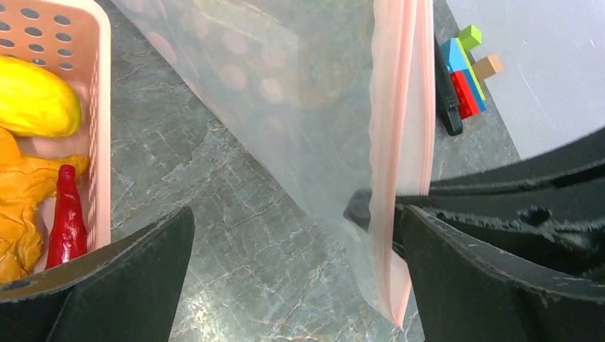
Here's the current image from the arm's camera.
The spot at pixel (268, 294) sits 29.6 centimetres from the camera.
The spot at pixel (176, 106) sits 29.8 centimetres from the camera.
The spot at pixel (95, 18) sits 19.9 centimetres from the camera.
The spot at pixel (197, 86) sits 31.2 centimetres from the camera.
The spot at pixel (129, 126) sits 27.4 centimetres from the camera.
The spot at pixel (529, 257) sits 13.3 centimetres from the camera.
